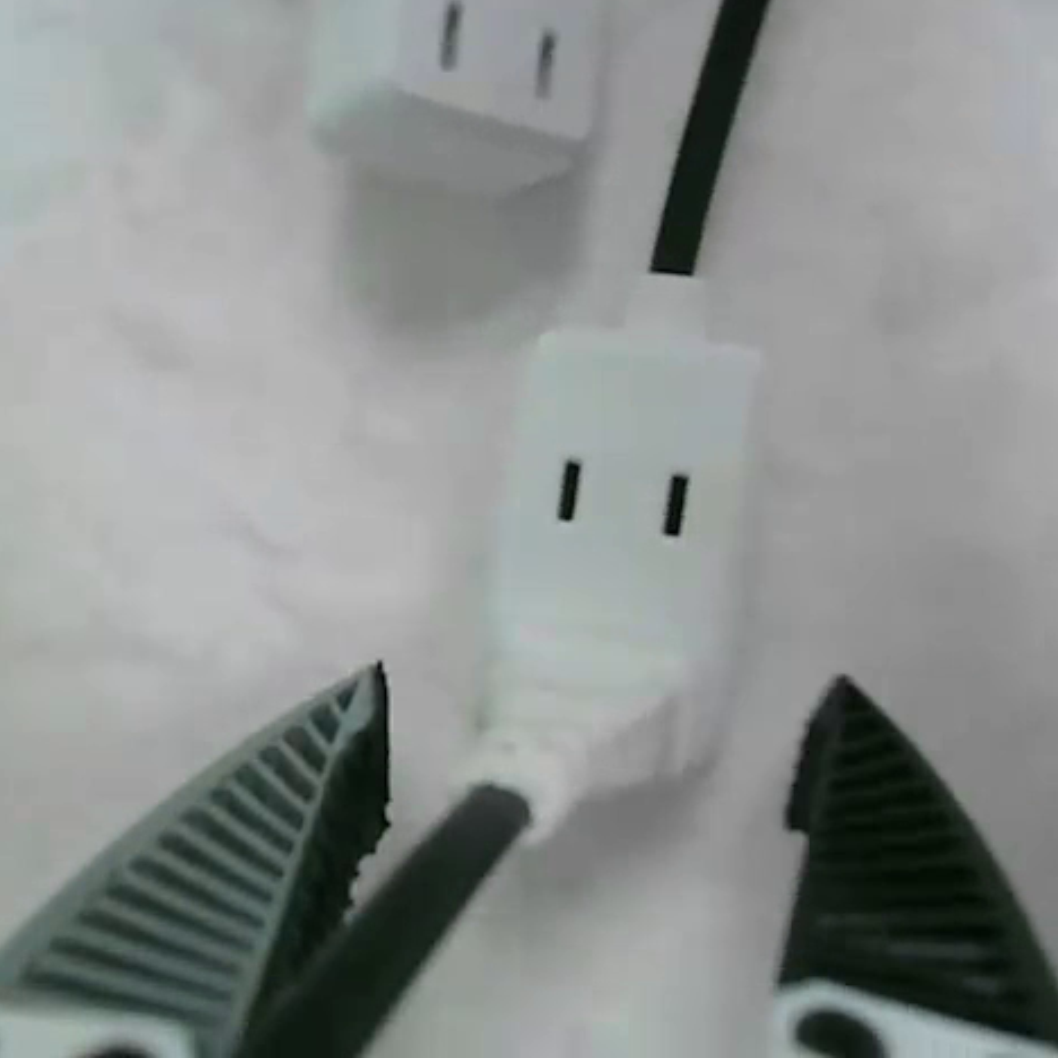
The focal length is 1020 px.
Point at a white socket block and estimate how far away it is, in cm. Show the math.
Pixel: (455, 80)
Edges: (310, 84), (595, 84)
Size in the image = 595 - 310 = 285 px
True size ≈ 3.1 cm
Depth = focal length × true size / size in the image = 1020 × 3.1 / 285 = 11.1 cm
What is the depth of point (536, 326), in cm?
13.6
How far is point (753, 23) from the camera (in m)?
0.125
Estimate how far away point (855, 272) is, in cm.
12.8
